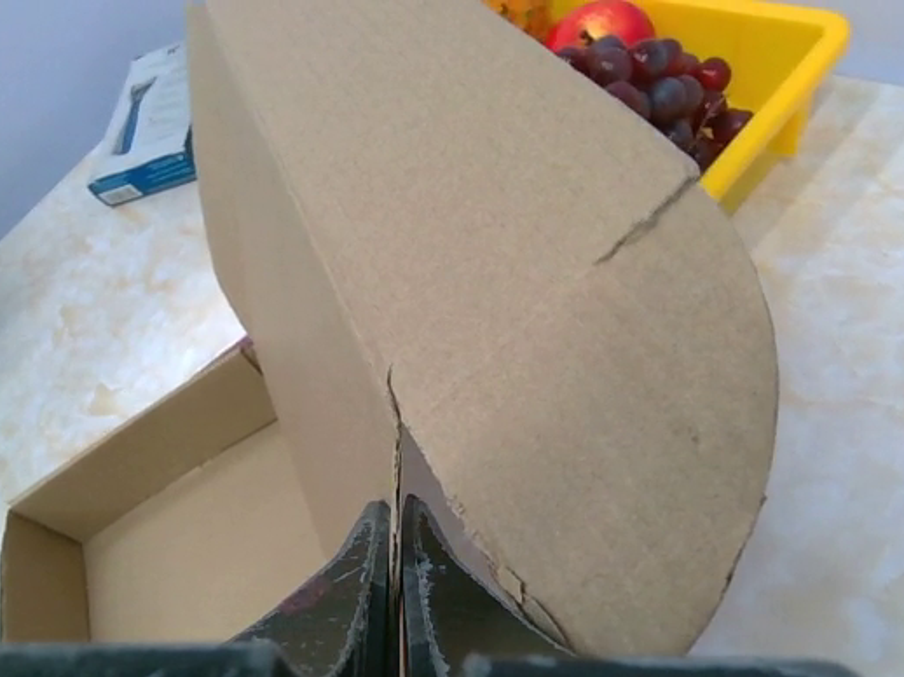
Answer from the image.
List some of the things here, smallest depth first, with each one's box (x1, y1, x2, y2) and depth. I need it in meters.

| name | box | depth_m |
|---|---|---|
| dark purple grape bunch | [558, 35, 752, 173] | 0.335 |
| yellow plastic basket | [635, 0, 850, 211] | 0.380 |
| blue white box | [89, 42, 195, 206] | 0.622 |

